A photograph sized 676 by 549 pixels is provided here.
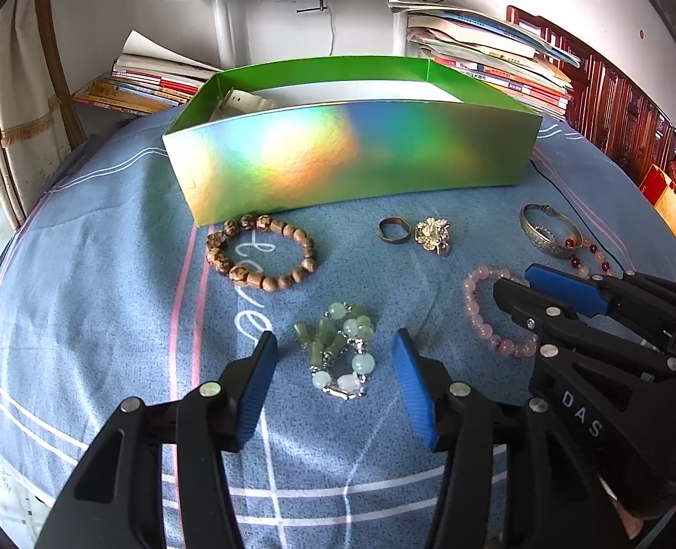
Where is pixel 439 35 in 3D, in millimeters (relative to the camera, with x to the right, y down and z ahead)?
(167, -383, 304)

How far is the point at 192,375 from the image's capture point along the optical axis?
11.5 centimetres

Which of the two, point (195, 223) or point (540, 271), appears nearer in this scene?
point (540, 271)

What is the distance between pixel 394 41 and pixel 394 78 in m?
0.25

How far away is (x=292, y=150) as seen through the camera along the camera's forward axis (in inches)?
5.83

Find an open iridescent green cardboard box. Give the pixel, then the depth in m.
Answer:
[351, 159], 0.162 m

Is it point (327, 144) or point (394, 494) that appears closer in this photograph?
point (394, 494)

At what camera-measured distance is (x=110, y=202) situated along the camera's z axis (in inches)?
8.23

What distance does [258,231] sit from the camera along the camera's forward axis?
0.18 metres

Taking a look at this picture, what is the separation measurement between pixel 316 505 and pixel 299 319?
0.290ft

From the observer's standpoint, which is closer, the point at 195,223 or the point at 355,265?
the point at 355,265

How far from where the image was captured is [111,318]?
0.433 ft

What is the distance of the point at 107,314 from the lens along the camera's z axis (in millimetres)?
133

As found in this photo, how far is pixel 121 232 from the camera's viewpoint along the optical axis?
17.9 cm

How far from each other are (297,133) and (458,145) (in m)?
0.11

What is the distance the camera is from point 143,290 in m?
0.14

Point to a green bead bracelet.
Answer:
(340,356)

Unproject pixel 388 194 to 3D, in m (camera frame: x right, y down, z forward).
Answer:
(0.036, -0.057, 0.191)

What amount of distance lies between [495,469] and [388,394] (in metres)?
0.06
